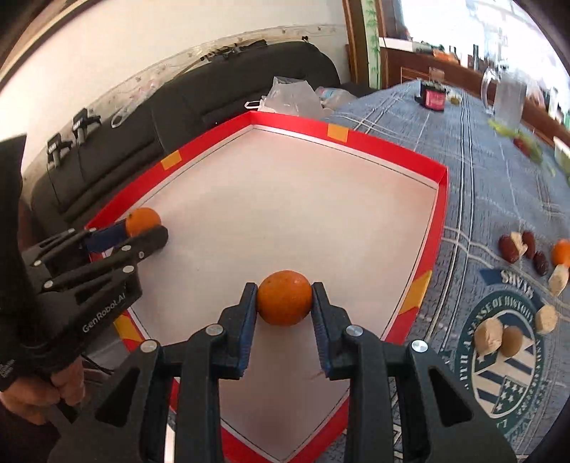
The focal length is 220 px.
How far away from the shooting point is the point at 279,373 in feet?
0.339

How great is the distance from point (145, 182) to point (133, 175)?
2.501 ft

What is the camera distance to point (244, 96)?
2.823ft

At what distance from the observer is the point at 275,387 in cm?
9.8

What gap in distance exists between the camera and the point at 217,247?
16.0cm

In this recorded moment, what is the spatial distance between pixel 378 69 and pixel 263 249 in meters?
1.550

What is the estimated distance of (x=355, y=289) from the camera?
0.424 feet

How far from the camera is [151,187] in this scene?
0.209m

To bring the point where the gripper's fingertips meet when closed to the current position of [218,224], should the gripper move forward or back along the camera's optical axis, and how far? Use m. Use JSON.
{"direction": "forward", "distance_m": 0.045}

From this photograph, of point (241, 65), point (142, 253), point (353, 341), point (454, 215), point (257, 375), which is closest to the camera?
point (353, 341)

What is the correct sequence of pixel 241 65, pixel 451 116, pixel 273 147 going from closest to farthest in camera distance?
1. pixel 273 147
2. pixel 451 116
3. pixel 241 65

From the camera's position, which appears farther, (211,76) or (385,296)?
(211,76)

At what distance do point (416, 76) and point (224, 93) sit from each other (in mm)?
977

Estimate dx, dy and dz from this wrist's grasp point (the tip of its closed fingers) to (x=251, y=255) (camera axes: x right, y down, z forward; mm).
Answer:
(-23, -22, 23)

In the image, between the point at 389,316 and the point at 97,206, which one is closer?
the point at 389,316

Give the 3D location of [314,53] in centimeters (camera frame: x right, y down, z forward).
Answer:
(17.7, -101.8, 90.6)

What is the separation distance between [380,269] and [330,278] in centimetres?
3.5

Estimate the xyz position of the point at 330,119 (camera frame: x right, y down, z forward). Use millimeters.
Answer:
(72, -175, 292)

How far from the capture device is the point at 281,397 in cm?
9.5

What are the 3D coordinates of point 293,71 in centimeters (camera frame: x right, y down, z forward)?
(5.9, -85.9, 91.2)

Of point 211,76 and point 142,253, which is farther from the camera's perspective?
point 211,76

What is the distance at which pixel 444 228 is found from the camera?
0.494ft

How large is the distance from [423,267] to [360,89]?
132.8 cm

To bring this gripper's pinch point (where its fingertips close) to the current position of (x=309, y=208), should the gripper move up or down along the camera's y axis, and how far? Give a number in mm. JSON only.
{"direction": "up", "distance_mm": 58}

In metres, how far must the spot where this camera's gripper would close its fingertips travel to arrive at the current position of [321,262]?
0.034

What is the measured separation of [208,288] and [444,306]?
0.162 m

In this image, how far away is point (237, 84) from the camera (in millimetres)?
827
